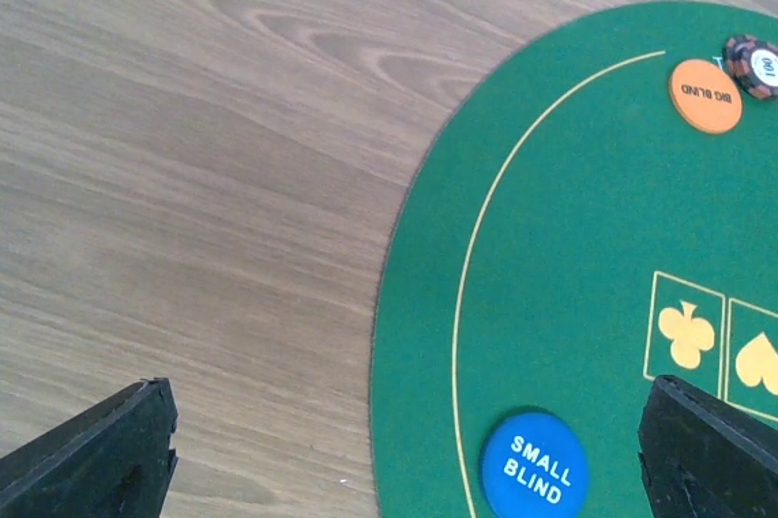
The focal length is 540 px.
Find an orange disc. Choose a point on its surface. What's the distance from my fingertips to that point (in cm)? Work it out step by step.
Where the fingertips would meet: at (405, 414), depth ≈ 9.5 cm
Orange disc: at (705, 94), depth ≈ 31.8 cm
Forward = object depth − fingertip depth = 31.8 − 9.5 = 22.3 cm
Right of the fingertips ≈ 18.2 cm
Down from the fingertips ≈ -11.1 cm
Straight-line distance = √(forward² + right² + down²) = √(22.3² + 18.2² + (-11.1)²) = 30.9 cm
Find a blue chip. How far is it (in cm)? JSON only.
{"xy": [534, 465], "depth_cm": 22.5}
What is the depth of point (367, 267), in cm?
24.2
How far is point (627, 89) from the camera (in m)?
0.308
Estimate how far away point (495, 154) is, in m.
0.274
